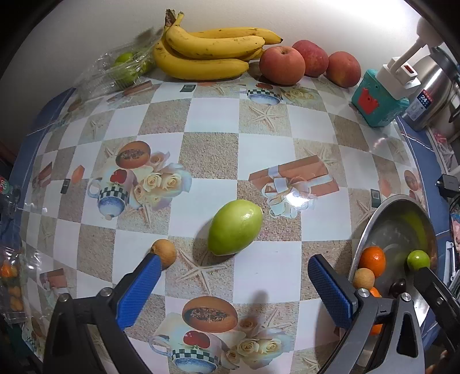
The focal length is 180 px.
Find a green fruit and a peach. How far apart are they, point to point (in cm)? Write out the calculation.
Green fruit: at (237, 223), depth: about 13.5 cm
Peach: at (281, 64), depth: about 19.1 cm
Offset across the image: about 22.7 cm
Depth offset = 19.1 - 13.5 = 5.6 cm
Total distance = sqrt(offset across the image^2 + depth offset^2) = sqrt(22.7^2 + 5.6^2) = 23.4 cm
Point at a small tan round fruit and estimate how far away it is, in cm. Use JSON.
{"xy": [163, 247], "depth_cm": 14.3}
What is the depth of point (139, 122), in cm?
20.6
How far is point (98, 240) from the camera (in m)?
0.162
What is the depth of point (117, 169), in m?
0.187
